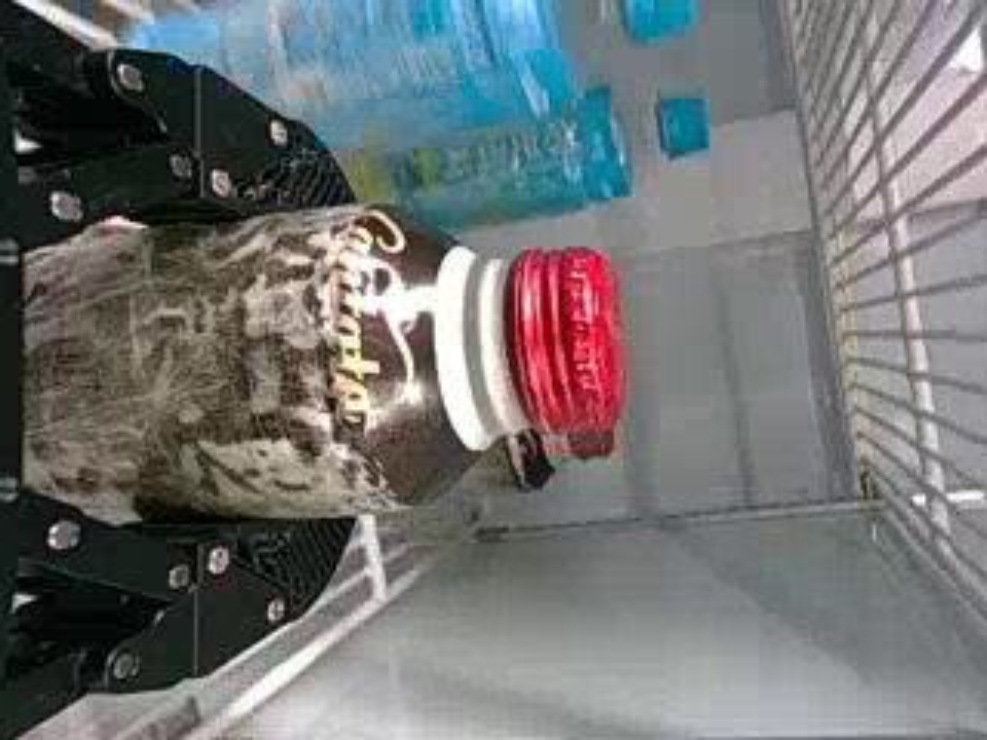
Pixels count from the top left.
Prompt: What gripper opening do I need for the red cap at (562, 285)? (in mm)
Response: 23 millimetres.

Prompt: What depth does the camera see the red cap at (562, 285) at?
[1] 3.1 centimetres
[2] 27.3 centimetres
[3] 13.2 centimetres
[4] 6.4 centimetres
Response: 3

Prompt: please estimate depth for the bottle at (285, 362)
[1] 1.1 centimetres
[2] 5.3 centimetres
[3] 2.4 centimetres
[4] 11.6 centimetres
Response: 4

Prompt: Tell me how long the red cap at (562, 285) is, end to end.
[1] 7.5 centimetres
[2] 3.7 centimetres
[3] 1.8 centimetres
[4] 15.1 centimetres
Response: 2

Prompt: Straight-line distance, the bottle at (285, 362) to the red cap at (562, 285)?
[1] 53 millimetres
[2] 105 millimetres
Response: 1

